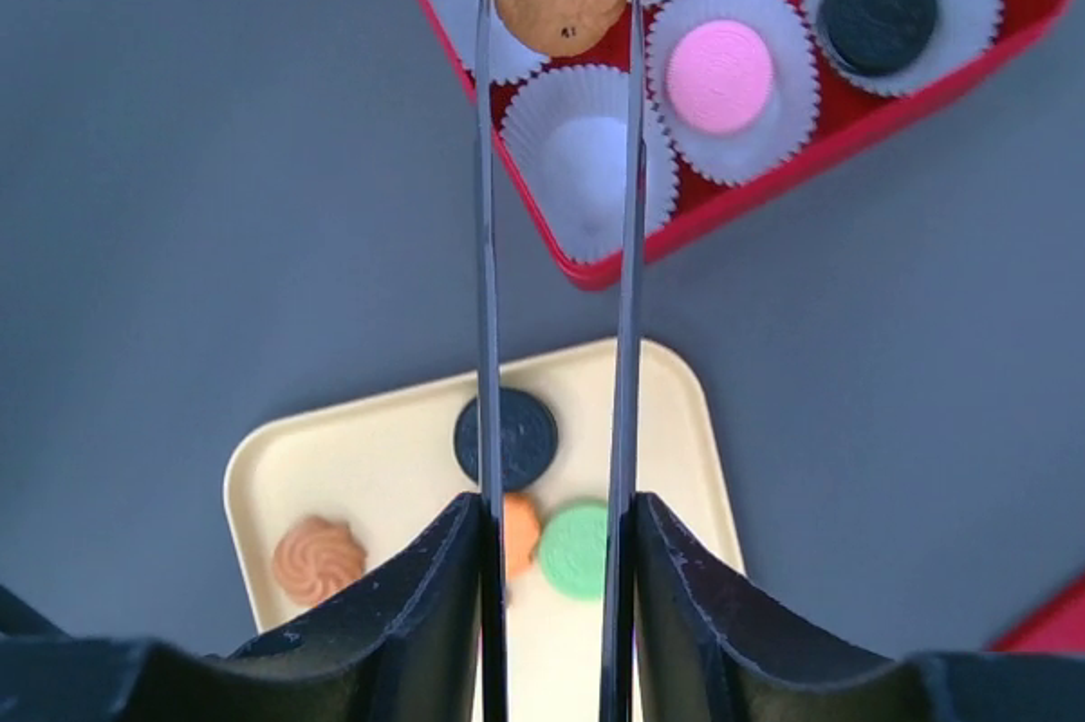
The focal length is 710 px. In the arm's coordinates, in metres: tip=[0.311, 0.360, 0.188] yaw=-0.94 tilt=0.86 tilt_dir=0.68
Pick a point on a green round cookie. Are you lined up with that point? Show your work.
Green round cookie: pixel (571, 549)
Going straight down, the gripper lands at: (586, 450)
Offset right in the image: about -0.006 m
Offset up in the image: about -0.044 m
Image right, in the arm's axes = (cos(yaw), sin(yaw)) = (cos(-0.94), sin(-0.94)) = (0.590, -0.808)
Image up, in the arm's axes = (-sin(yaw), cos(yaw)) = (0.808, 0.590)
Move = offset right * image right + offset up * image up = -0.006 * (0.590, -0.808) + (-0.044) * (0.808, 0.590) = (-0.039, -0.021) m
New position = tip + move = (0.311, 0.360) + (-0.039, -0.021) = (0.272, 0.339) m
Distance to move = sqrt((-0.039)^2 + (-0.021)^2) = 0.044 m
Lined up (within 0.02 m)? 0.044 >= 0.02, so no
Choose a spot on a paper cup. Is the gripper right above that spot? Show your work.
Paper cup: pixel (735, 157)
Going straight down, the gripper lands at: (586, 450)
Offset right in the image: about 0.062 m
Offset up in the image: about 0.122 m
Image right, in the arm's axes = (cos(yaw), sin(yaw)) = (cos(-0.94), sin(-0.94)) = (0.590, -0.808)
Image up, in the arm's axes = (-sin(yaw), cos(yaw)) = (0.808, 0.590)
Move = offset right * image right + offset up * image up = 0.062 * (0.590, -0.808) + 0.122 * (0.808, 0.590) = (0.135, 0.022) m
New position = tip + move = (0.311, 0.360) + (0.135, 0.022) = (0.446, 0.382) m
Distance to move = sqrt(0.135^2 + 0.022^2) = 0.137 m
Lined up (within 0.02 m)? 0.137 >= 0.02, so no
